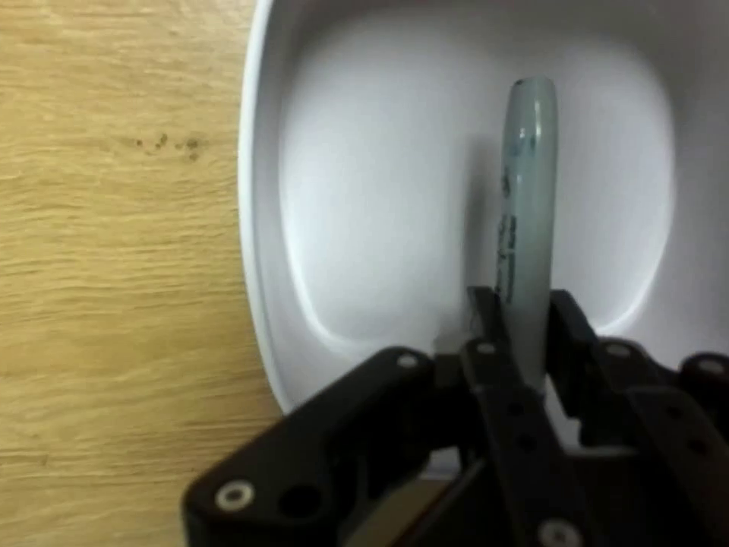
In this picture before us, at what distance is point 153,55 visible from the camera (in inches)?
7.97

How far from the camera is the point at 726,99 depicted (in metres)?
0.193

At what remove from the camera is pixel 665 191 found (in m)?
0.228

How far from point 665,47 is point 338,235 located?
0.479 feet

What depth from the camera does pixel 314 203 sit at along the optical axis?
21.8 centimetres

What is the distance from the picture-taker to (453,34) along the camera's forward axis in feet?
0.678

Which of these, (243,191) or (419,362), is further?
(243,191)

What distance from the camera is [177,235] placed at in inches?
8.63

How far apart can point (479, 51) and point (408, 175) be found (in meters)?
0.054

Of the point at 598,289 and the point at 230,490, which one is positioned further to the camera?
the point at 598,289

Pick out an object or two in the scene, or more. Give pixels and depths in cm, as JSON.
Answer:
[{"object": "marker", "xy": [529, 182], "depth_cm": 15.2}]

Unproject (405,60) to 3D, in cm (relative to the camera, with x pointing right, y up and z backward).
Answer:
(1.6, 8.0, -20.8)

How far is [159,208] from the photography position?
0.216 meters

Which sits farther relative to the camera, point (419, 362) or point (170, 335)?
point (170, 335)

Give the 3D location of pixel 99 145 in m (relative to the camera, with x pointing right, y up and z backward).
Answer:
(-0.095, 0.046, -0.209)

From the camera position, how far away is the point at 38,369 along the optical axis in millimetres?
228

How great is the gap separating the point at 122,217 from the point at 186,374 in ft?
0.220

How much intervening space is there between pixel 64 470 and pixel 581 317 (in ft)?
0.711
